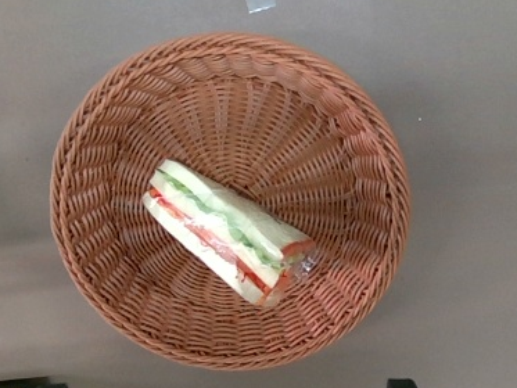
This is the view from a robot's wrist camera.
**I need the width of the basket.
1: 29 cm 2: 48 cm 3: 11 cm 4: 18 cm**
1

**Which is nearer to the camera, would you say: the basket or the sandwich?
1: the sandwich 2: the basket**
1

